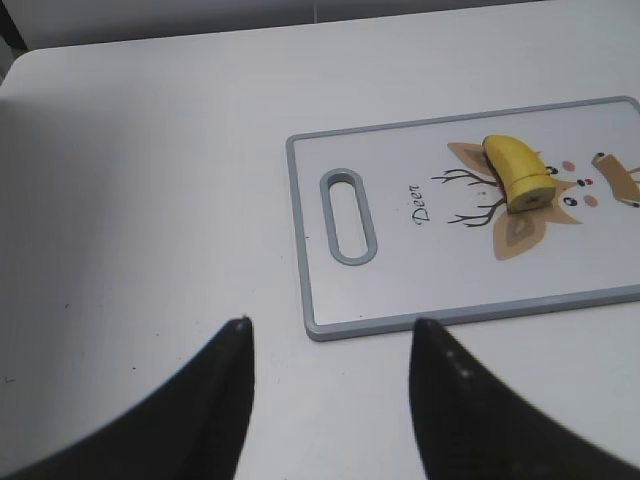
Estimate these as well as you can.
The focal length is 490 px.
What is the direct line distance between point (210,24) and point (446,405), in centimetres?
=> I'd say 65.0cm.
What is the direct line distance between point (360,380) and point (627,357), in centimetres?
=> I'd say 18.2cm.
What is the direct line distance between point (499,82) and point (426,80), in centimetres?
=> I'd say 7.7cm.
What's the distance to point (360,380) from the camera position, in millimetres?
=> It's roughly 335mm from the lens.
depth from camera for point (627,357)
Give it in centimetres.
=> It's 33.7cm away.
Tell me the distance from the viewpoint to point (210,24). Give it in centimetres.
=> Maybe 65.2cm.
